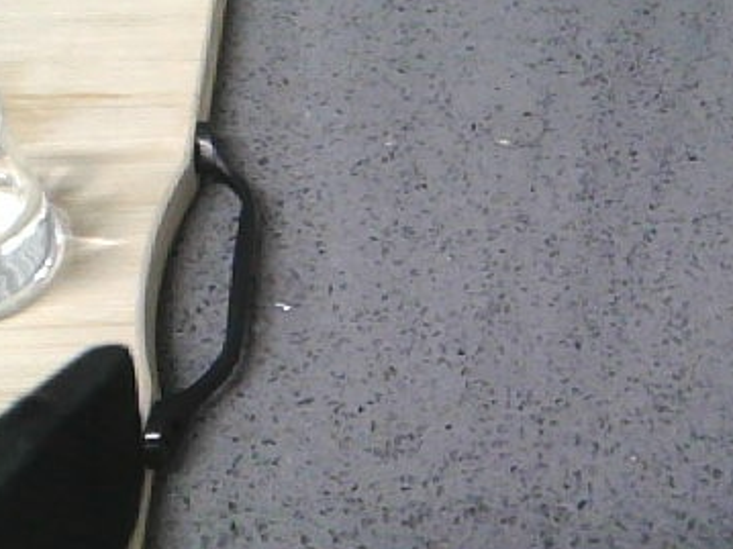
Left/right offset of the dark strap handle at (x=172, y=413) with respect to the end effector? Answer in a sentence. For the fingers to line up with the dark strap handle at (x=172, y=413), the hand should shift 0.083m to the left.
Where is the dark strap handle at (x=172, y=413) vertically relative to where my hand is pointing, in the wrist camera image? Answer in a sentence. To line the gripper up with the dark strap handle at (x=172, y=413) in its own frame, it must move 0.094m down.
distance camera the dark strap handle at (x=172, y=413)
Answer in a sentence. From where the picture was taken, the dark strap handle at (x=172, y=413) is about 0.272m away.
